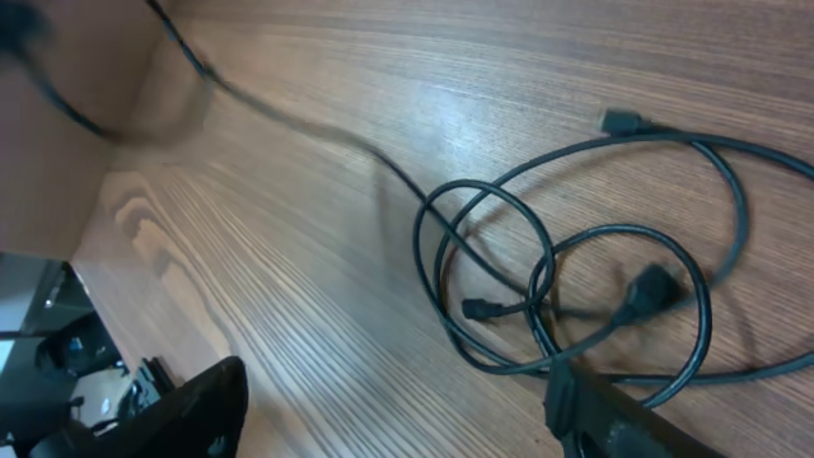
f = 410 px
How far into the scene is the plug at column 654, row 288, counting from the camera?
Looks like 24.9 cm.
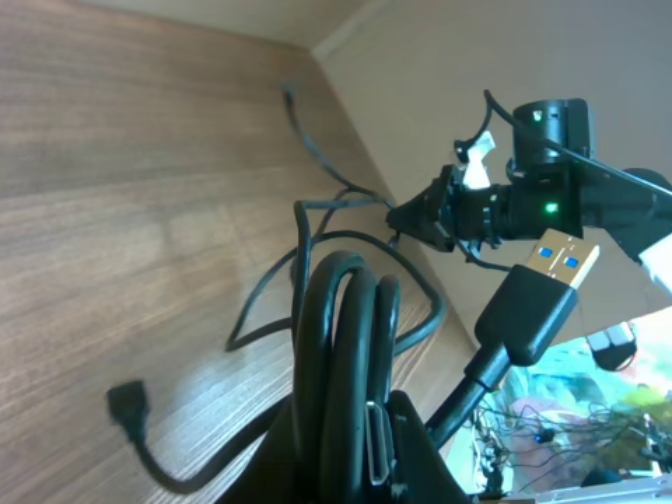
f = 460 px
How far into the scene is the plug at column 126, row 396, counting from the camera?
Looks like 39.1 cm.
